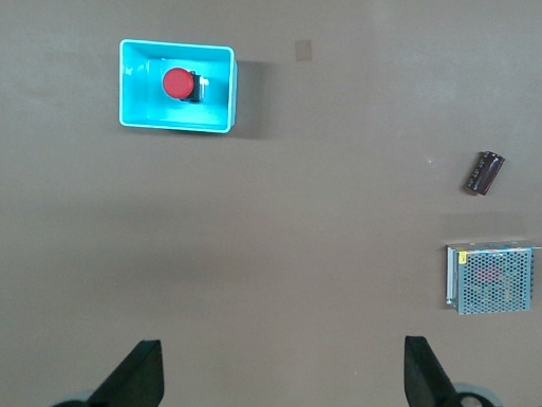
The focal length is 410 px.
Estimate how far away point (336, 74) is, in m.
0.59
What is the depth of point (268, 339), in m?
0.65
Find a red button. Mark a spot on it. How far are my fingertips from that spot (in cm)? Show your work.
Where the fingertips would meet: pixel (286, 347), depth ≈ 16.4 cm
Red button: pixel (178, 79), depth ≈ 51.1 cm
Ahead = object depth - fingertip depth = 51.1 - 16.4 = 34.7 cm
Right of the fingertips ≈ -15.7 cm
Down from the fingertips ≈ -20.4 cm
Distance = √(ahead² + right² + down²) = √(34.7² + (-15.7)² + (-20.4)²) = 43.2 cm
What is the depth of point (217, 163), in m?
0.61
